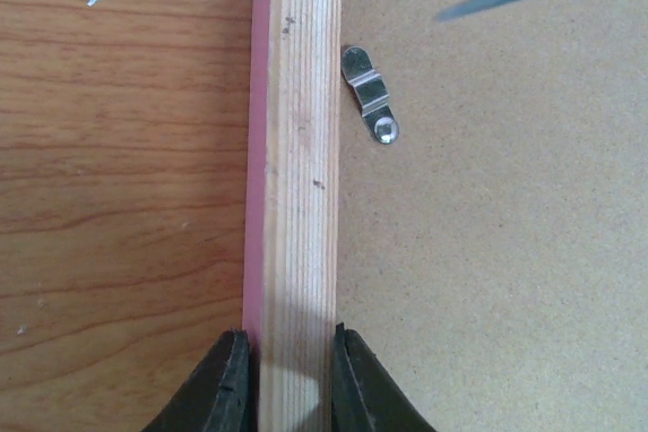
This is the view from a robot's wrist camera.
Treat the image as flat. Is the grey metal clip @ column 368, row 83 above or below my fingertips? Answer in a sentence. The grey metal clip @ column 368, row 83 appears above the fingertips in the image.
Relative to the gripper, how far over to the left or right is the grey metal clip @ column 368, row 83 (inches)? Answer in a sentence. The left/right gap between the gripper fingers and the grey metal clip @ column 368, row 83 measures 0.7 inches to the right.
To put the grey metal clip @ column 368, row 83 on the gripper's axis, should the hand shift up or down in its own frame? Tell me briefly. Shift up.
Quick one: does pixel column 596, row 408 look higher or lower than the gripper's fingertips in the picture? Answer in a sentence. Pixel column 596, row 408 is lower in the picture.
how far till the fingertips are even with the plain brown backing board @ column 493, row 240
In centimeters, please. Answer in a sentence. Along the gripper's pointing direction, the plain brown backing board @ column 493, row 240 lies ahead of the fingertips by 2.9 centimeters.
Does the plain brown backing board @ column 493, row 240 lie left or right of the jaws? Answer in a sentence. Horizontally, the plain brown backing board @ column 493, row 240 is offset from the gripper to the right.
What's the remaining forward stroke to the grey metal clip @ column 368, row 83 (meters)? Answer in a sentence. Along the gripper's pointing direction, the grey metal clip @ column 368, row 83 lies ahead of the fingertips by 0.035 meters.
